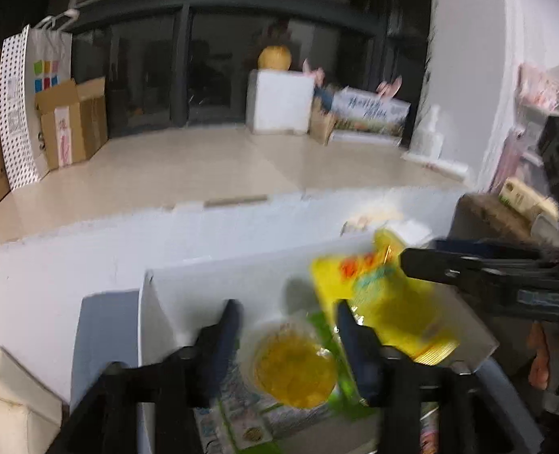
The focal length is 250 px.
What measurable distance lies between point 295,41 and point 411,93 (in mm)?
448

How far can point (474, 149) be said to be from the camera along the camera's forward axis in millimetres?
510

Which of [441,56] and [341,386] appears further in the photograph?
[441,56]

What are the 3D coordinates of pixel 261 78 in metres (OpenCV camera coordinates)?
(-0.049, -0.389, 0.565)

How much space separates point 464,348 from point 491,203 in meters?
0.527

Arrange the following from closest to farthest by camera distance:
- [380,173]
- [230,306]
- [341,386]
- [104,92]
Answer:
[230,306] → [341,386] → [380,173] → [104,92]

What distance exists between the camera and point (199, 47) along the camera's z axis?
0.607 m

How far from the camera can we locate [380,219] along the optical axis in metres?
0.410

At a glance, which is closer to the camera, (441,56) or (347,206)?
(347,206)

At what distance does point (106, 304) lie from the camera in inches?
11.71

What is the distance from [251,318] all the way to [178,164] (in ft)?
1.000

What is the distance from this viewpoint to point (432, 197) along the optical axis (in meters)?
0.473

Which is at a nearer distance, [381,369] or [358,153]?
[381,369]

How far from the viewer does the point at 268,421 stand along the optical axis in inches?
7.18

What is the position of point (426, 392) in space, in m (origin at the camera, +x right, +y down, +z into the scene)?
(0.047, 0.052, 0.056)

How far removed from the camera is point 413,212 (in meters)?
0.471

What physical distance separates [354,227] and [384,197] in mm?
87

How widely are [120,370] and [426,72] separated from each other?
0.937 meters

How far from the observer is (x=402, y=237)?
34.6cm

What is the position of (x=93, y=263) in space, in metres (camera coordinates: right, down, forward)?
(-0.267, 0.048, 0.279)

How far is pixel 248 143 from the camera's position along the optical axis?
0.563 metres

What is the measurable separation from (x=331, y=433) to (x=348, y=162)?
1.585 feet

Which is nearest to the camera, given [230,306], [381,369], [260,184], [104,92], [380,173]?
[381,369]
